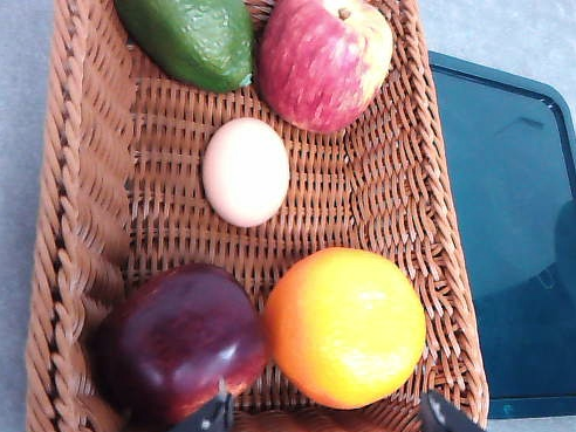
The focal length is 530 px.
### What's the depth to the bright orange round fruit seen at x=345, y=326?
[A] 61 mm [B] 95 mm [C] 149 mm [D] 232 mm
[D] 232 mm

### Jaw opening for the bright orange round fruit seen at x=345, y=326?
[A] 118 mm [B] 74 mm
[B] 74 mm

### Okay, the red-yellow apple versus the dark purple-red round fruit seen at x=180, y=340: which one's closer to the camera?
[A] the red-yellow apple [B] the dark purple-red round fruit
[B] the dark purple-red round fruit

### dist the red-yellow apple seen at x=326, y=60 to the bright orange round fruit seen at x=345, y=326?
[A] 465 mm [B] 138 mm [C] 853 mm [D] 253 mm
[B] 138 mm

### What depth would a depth sensor at the camera report for the dark green avocado?
[A] 267 mm [B] 411 mm
[A] 267 mm

